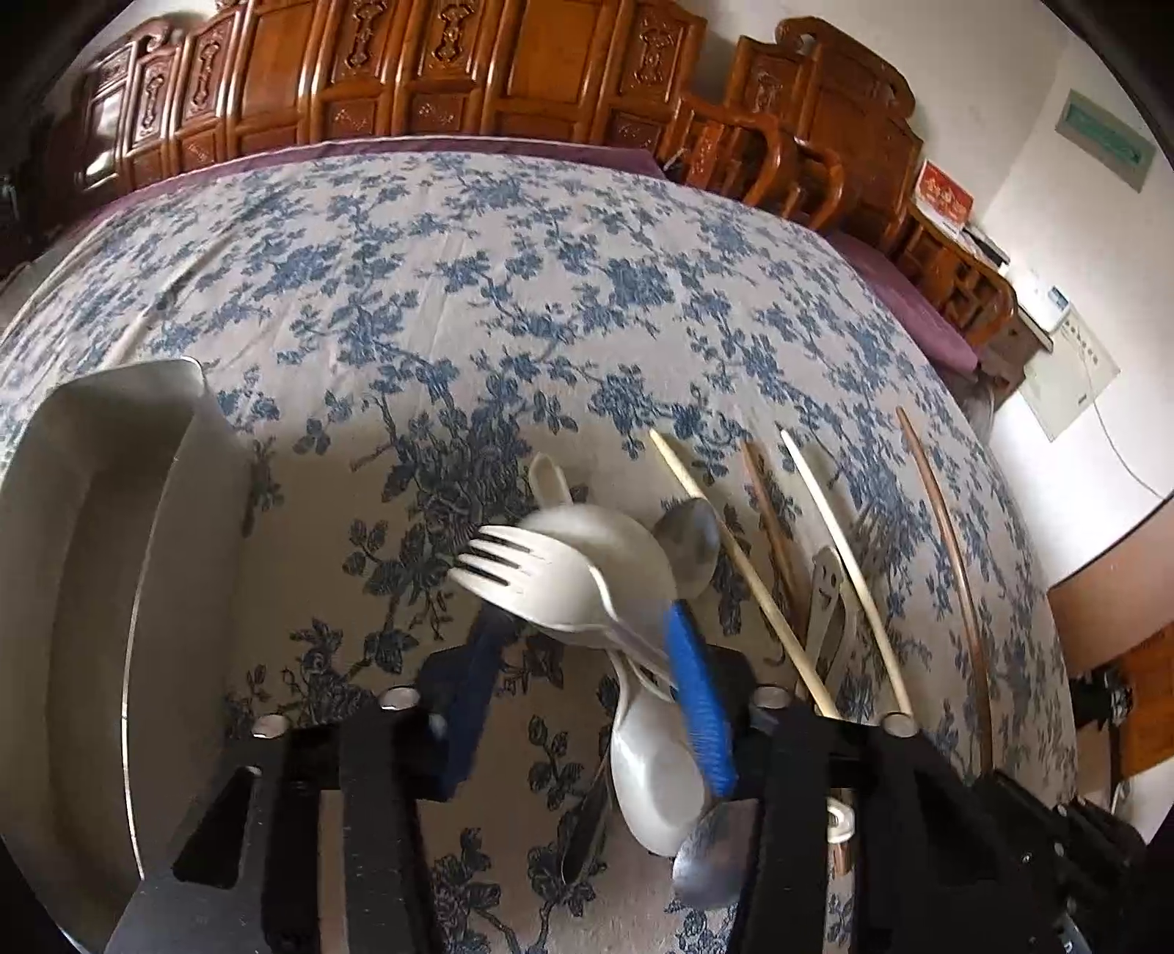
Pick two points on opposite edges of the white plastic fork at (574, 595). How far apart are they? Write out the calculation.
True span ~ 2.1 cm
Opposite edges: (559, 630), (590, 562)
Apparent span = sqrt((590 - 559)**2 + (630 - 562)**2) = 75 px
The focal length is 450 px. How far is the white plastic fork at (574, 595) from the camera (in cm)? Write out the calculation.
Depth = focal length * true span / apparent span = 450 * 2.1 / 75 = 12.6 cm
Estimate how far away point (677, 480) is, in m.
0.20
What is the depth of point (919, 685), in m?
0.17
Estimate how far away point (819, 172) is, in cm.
55.1
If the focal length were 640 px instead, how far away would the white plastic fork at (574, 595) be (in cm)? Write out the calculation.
Depth = focal length * true span / apparent span = 640 * 2.1 / 75 = 17.9 cm
